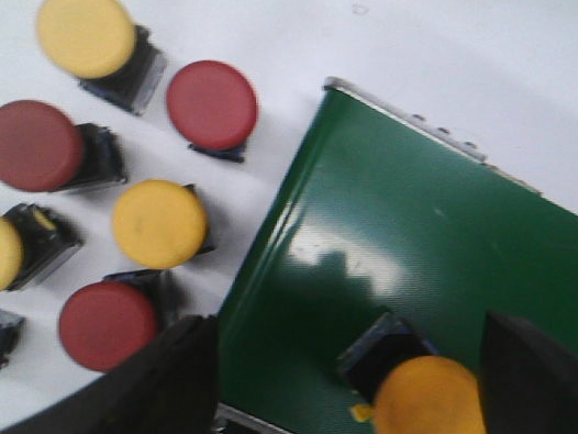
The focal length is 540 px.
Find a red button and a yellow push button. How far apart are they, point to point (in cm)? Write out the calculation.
Red button: at (40, 140), depth ≈ 22.0 cm
Yellow push button: at (11, 242), depth ≈ 22.0 cm
Gap across the image ≈ 4.3 cm
Depth gap = 22.0 − 22.0 = 0.0 cm
Distance = √(gap across the image² + depth gap²) = √(4.3² + 0.0²) = 4.3 cm
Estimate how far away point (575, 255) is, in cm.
26.1
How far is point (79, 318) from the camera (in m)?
0.22
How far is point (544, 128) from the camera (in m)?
0.33
